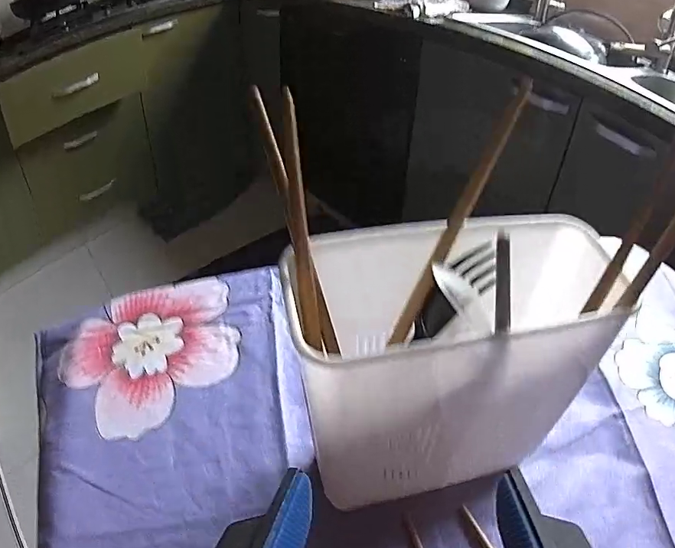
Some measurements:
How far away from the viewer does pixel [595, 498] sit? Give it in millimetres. approximately 251 millimetres
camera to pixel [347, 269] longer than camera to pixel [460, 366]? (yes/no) yes
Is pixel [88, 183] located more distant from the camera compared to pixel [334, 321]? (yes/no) yes
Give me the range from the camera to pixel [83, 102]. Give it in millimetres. approximately 1261 millimetres
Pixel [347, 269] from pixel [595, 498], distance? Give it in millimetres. approximately 227 millimetres
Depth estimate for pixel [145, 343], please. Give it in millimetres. approximately 360 millimetres
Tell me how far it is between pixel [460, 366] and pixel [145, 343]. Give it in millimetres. approximately 283 millimetres
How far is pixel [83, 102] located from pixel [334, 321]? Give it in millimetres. approximately 1444 millimetres
